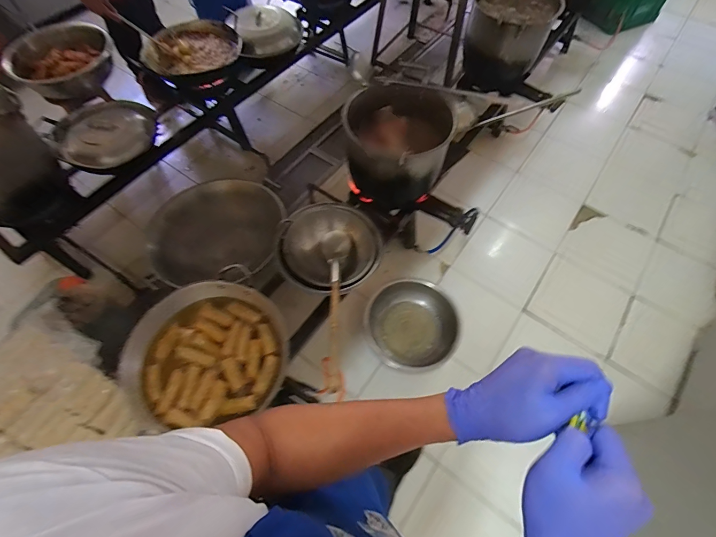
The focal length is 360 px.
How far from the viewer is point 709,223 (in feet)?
5.788

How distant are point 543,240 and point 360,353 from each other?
106.0 centimetres

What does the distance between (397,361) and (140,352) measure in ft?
3.131

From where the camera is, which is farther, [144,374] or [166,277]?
[166,277]

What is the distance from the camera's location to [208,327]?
1.096 m

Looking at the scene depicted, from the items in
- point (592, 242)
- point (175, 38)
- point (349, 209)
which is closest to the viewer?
point (349, 209)

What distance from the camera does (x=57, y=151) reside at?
1393 millimetres

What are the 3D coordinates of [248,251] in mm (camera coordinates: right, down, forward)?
(-525, -80, 1709)

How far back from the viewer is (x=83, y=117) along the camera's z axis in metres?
1.492

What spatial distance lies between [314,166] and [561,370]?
1763 millimetres

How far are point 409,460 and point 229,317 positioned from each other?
2.778 feet

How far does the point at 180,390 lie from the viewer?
998 mm

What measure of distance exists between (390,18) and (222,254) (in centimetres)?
194.4

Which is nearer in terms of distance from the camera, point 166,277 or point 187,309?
point 187,309

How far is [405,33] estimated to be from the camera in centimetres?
239.7

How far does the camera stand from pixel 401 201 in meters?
1.446

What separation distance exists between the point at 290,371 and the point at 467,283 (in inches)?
36.04

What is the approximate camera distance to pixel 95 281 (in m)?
1.504

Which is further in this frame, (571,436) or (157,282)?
(157,282)

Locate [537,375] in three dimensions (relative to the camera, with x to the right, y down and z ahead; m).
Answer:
(0.175, 0.104, 0.350)

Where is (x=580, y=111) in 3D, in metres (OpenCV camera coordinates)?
(1.338, -0.942, 2.159)

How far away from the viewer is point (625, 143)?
2.047 m

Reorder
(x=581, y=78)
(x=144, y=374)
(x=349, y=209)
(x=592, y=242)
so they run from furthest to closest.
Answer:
(x=581, y=78) → (x=592, y=242) → (x=349, y=209) → (x=144, y=374)
